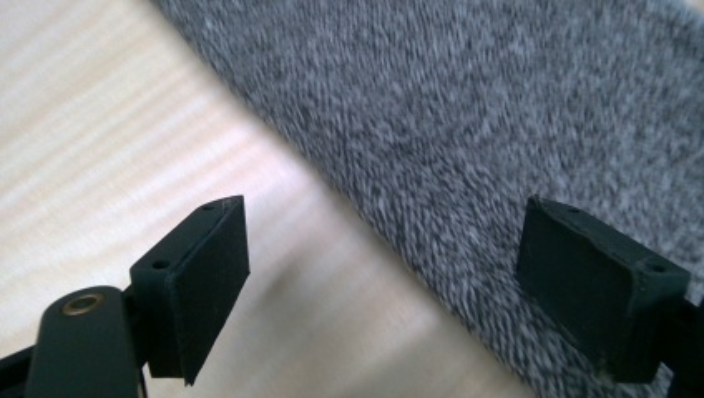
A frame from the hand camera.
Operator: I need to know if the towel seen at (464, 125) is closer than 2 in to the camera.
A: No
B: Yes
Robot: A
Operator: From the camera's viewpoint, is the spot at pixel (377, 284) closer in than the spot at pixel (528, 296)?
A: No
B: Yes
Robot: A
Operator: the spot at pixel (176, 111) or the spot at pixel (88, 284) nearer to camera
A: the spot at pixel (176, 111)
B: the spot at pixel (88, 284)
Robot: B
Operator: how far away is the spot at pixel (361, 151) from the camera in this shot
A: 4.2 in
B: 7.9 in
C: 14.8 in
D: 2.2 in
Robot: A
Operator: depth of the spot at pixel (676, 50)
A: 4.6 in
B: 8.8 in
Robot: A
Operator: What's the depth of the spot at pixel (183, 184) in this frame?
A: 5.0 in
B: 8.8 in
Robot: A
